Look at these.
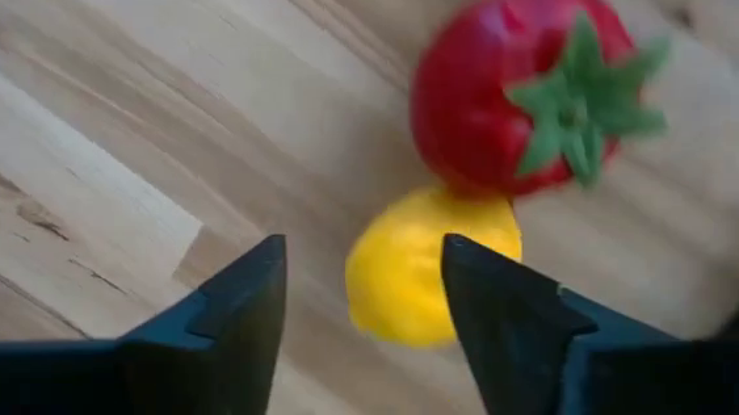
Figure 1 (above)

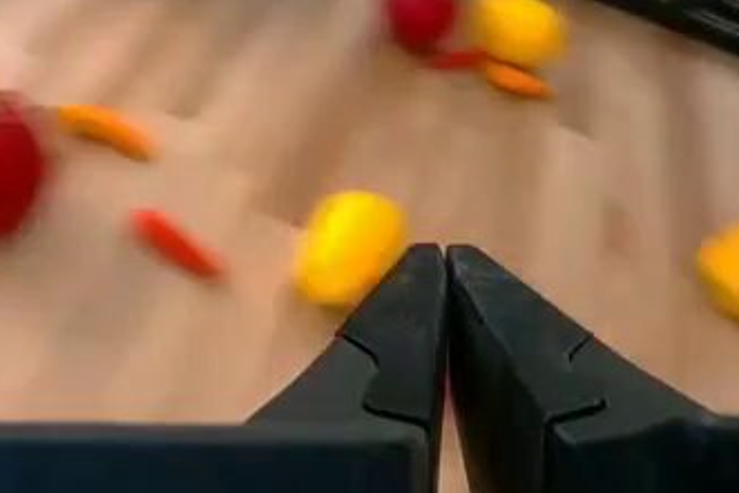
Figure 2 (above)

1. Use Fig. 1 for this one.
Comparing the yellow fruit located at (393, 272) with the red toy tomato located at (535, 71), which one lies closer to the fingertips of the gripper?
yellow fruit
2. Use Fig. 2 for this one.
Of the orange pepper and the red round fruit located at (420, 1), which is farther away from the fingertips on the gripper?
red round fruit
